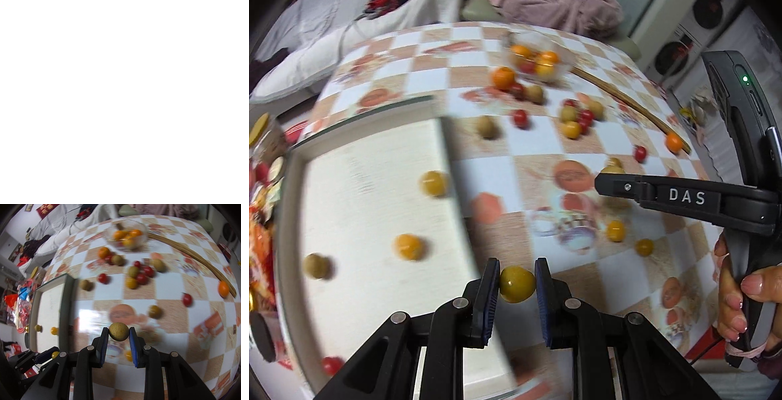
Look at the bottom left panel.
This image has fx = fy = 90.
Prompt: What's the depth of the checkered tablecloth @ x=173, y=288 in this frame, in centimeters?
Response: 16.0

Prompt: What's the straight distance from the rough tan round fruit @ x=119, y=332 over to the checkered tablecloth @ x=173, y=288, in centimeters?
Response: 13.7

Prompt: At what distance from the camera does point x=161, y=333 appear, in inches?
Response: 5.8

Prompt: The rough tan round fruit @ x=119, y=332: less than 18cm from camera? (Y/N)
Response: Y.

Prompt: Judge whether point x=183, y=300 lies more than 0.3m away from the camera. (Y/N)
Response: N.

